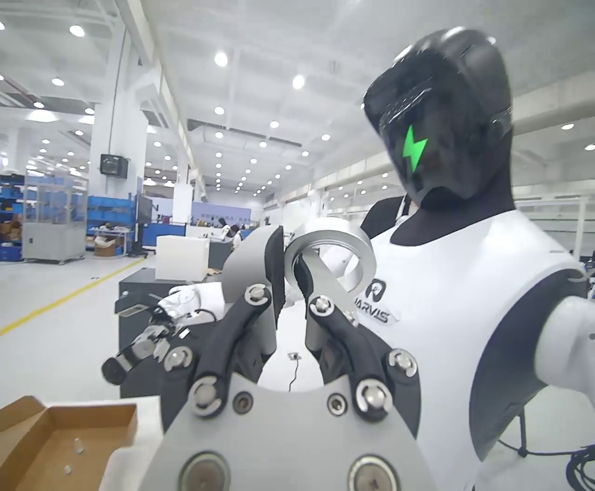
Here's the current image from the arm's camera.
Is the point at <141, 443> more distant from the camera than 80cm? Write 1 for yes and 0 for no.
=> 0
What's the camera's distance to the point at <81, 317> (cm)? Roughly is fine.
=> About 250cm from the camera.
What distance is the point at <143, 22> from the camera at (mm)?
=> Somewhere near 3860mm.
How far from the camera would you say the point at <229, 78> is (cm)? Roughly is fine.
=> 539cm from the camera.
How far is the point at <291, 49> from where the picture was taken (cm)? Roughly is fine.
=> I'd estimate 446cm.
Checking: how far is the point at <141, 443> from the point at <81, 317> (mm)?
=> I'd say 2925mm.
